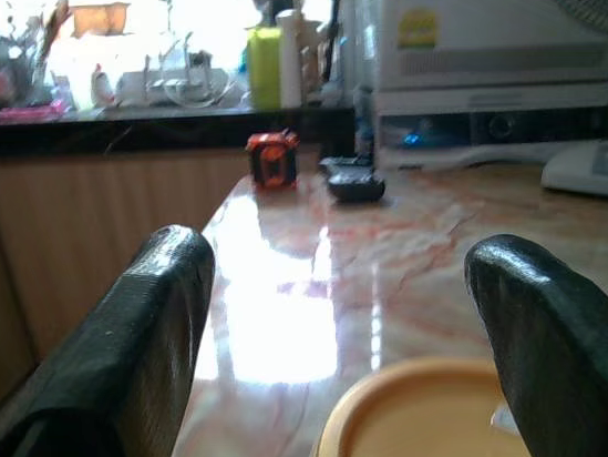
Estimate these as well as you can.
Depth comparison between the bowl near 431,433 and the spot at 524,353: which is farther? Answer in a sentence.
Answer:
Of the bowl near 431,433 and the spot at 524,353, the one farther from the camera is the bowl near 431,433.
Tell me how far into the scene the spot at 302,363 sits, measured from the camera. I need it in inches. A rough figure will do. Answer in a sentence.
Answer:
The spot at 302,363 sits 13 inches from the camera.
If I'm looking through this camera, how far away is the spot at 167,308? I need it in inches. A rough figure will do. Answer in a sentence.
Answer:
The spot at 167,308 is at a depth of 3 inches.
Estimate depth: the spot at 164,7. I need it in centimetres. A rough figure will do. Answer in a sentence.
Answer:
The z-distance from the camera to the spot at 164,7 is 142 centimetres.
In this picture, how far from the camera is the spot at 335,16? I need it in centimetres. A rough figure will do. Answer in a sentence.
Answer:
Looking through the camera, the spot at 335,16 is about 100 centimetres away.
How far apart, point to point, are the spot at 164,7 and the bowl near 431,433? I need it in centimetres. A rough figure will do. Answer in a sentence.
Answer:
A straight line from the spot at 164,7 to the bowl near 431,433 would be 154 centimetres long.
